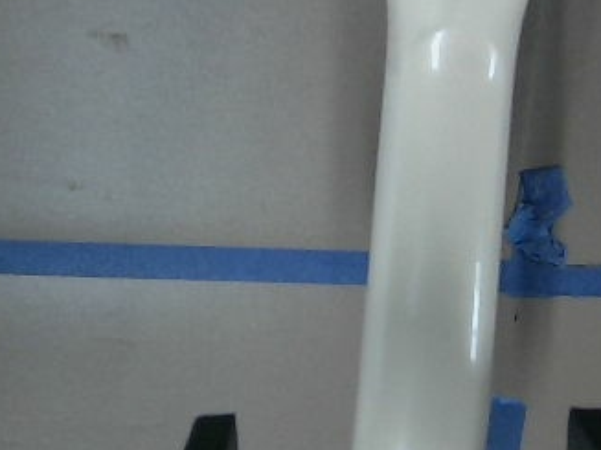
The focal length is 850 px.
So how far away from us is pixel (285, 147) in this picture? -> Depth: 22.0 cm.
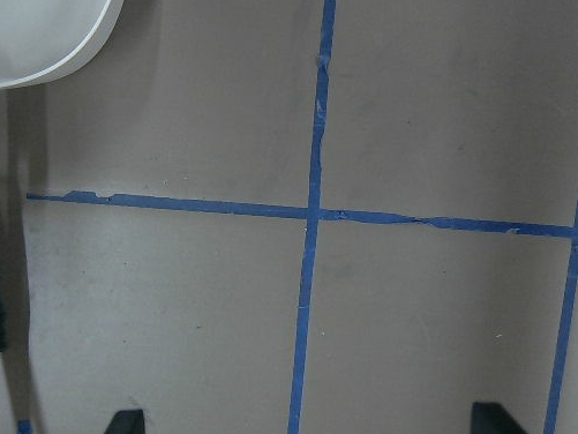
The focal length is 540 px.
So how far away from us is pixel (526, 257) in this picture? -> Depth: 48.5 cm.
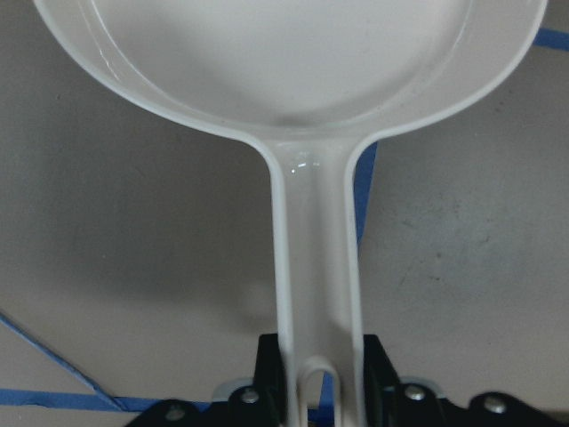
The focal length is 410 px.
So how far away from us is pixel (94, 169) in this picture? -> Depth: 21.7 cm.
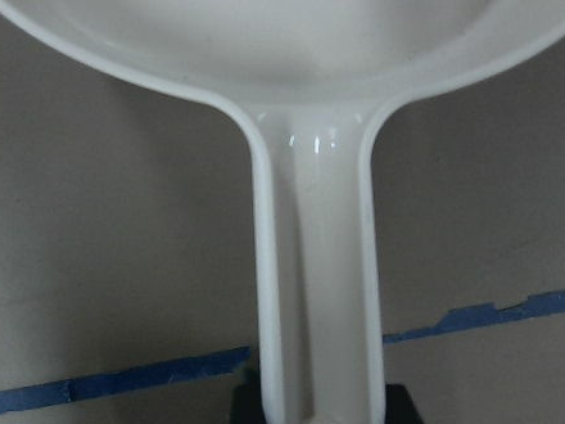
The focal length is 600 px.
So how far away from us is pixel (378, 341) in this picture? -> Depth: 15.5 cm.
